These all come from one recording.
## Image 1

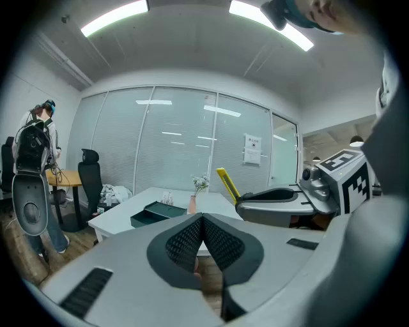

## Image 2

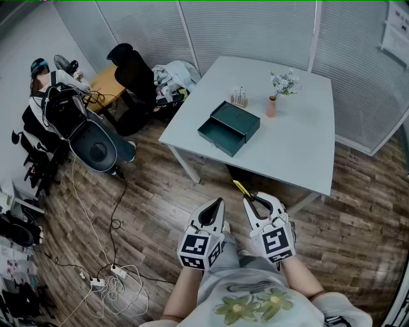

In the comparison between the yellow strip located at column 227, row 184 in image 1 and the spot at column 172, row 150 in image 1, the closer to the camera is the yellow strip located at column 227, row 184 in image 1.
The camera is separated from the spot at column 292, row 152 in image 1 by 1.70 meters.
